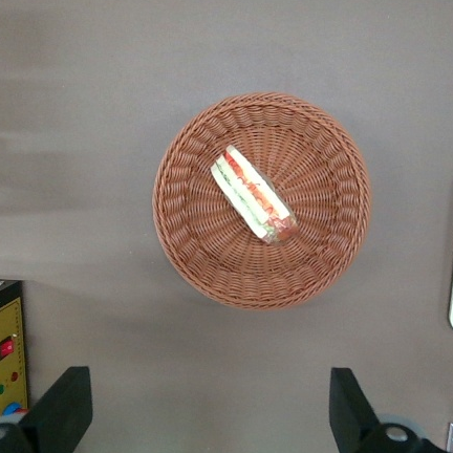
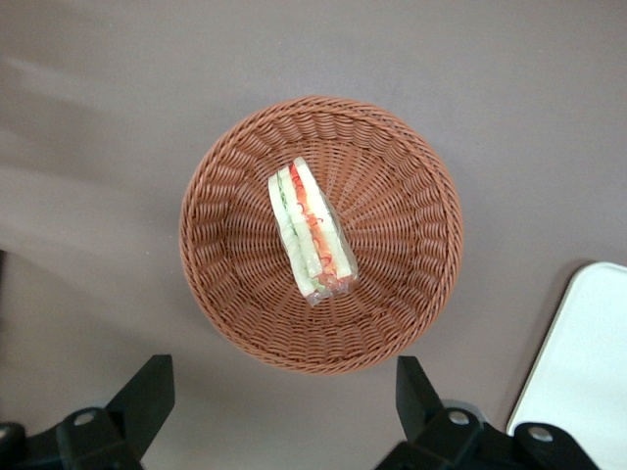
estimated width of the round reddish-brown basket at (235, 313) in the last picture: 11.4 inches
